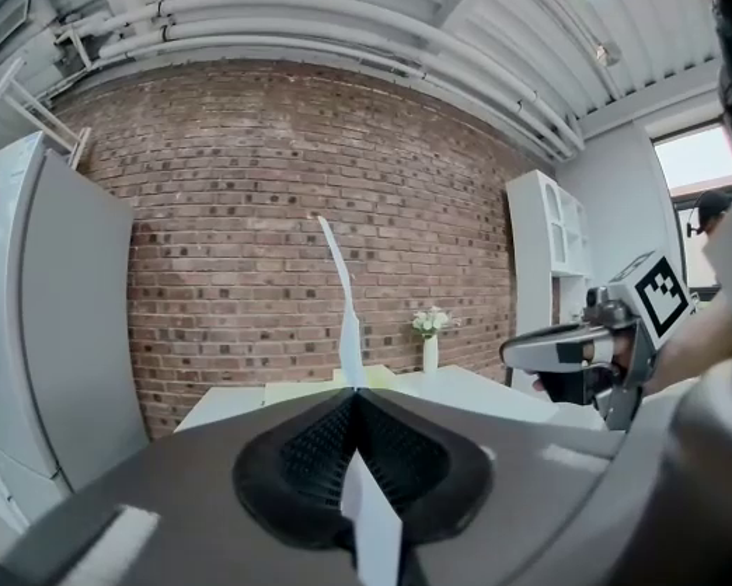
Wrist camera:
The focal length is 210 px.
1. Guess how far the spot at <462, 167> is from the lens. (Unit: mm) Tell me briefly.
From the viewpoint of this photo, the spot at <462, 167> is 1219 mm away.
2. camera to the spot at <397, 114> distance pls
(Unit: mm) Tell me briefly.
The spot at <397, 114> is at a depth of 1062 mm.
3. How far is the spot at <377, 297> from where the picture was taken? (Unit: mm) Tell me briefly.
The camera is separated from the spot at <377, 297> by 1003 mm.
4. Depth to the spot at <219, 171>, please. (Unit: mm) Tell me briefly.
From where the picture was taken, the spot at <219, 171> is about 752 mm away.
